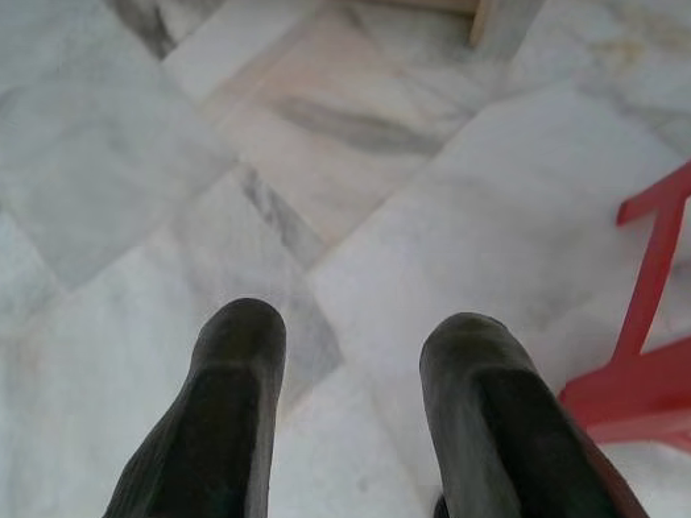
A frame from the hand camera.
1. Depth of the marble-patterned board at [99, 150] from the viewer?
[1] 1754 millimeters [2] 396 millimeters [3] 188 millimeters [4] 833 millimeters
4
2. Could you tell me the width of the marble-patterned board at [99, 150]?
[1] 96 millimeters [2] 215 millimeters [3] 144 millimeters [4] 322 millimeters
4
